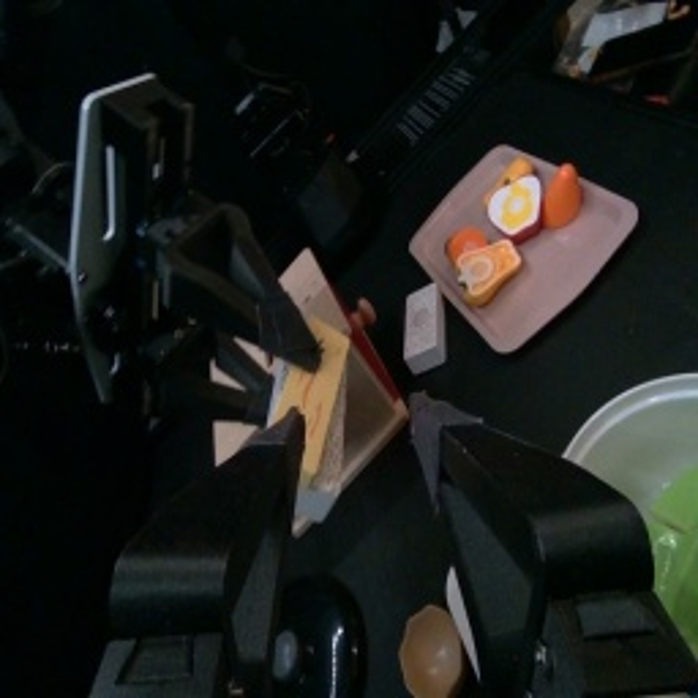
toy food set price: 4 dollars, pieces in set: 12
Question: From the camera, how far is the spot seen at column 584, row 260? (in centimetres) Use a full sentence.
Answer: Seen from the camera, the spot seen at column 584, row 260 lies at a depth of 38.5cm.

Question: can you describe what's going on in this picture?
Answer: black robot grippers are reaching over a dark surface, with one near a wooden box holding a yellow piece. a pinkish square plate with toy food sits to the upper right, and part of a pale round container with something green in it shows at the right edge.

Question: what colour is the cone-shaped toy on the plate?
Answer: orange

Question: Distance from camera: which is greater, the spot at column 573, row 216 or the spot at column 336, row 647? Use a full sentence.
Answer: In terms of distance to the camera, between the spot at column 573, row 216 and the spot at column 336, row 647 the larger belongs to the spot at column 573, row 216.

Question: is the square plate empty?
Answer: no, it has toy food on it

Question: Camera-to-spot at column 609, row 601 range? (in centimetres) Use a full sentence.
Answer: The depth of the spot at column 609, row 601 is 7.1cm.

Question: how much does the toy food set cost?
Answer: 4 dollars

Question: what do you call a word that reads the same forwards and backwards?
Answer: a palindrome

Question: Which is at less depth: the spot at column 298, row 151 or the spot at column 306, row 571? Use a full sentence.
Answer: The nearer to the camera, of the spot at column 298, row 151 and the spot at column 306, row 571, is the spot at column 306, row 571.

